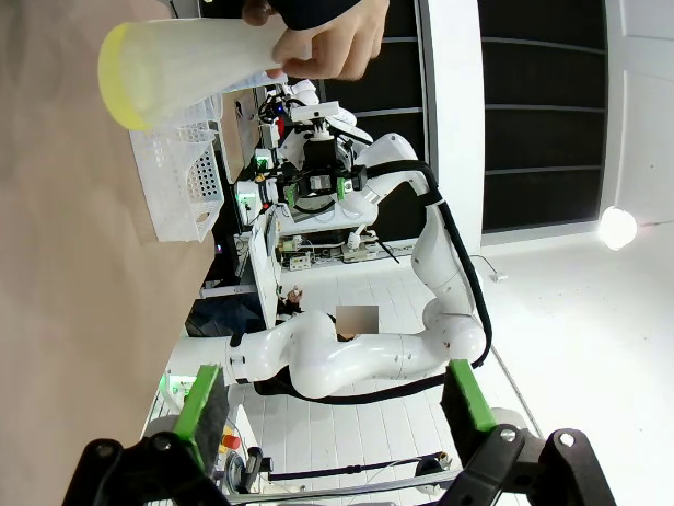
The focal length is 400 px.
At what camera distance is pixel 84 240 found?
378 millimetres

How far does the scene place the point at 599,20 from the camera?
3369 mm

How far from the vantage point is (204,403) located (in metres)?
0.114

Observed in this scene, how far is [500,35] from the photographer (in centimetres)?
354.1

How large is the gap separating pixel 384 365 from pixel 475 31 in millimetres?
3862

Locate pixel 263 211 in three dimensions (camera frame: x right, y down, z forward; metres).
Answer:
(-0.395, -0.220, 2.092)

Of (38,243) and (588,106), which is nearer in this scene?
(38,243)

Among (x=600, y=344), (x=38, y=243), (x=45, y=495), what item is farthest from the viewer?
(x=600, y=344)

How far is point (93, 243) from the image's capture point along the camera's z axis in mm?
397

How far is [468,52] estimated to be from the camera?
140.60 inches

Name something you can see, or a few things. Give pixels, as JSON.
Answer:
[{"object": "flask", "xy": [173, 62]}]

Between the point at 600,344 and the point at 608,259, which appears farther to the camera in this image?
the point at 608,259

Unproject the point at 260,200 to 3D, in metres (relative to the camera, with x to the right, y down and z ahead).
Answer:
(-0.379, -0.260, 1.946)

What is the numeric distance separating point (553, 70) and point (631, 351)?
3.117 metres

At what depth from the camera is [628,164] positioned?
3.907m

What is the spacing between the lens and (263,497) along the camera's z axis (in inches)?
33.41

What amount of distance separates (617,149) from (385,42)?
3.215 metres

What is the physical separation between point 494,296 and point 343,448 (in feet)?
7.429
